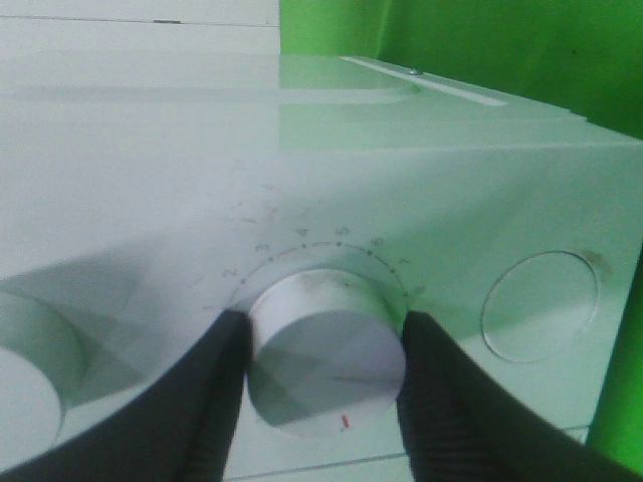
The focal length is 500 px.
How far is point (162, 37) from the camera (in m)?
0.790
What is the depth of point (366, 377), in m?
0.111
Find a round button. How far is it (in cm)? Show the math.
Location: (541, 305)
Endpoints: (494, 351), (584, 261)
Span in the image = √((584 - 494)² + (351 - 261)²) = 127 px
Actual span ≈ 3.2 cm
Distance from the camera = focal length × actual span / span in the image = 500 × 3.2 / 127 = 12.6 cm
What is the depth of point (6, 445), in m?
0.106
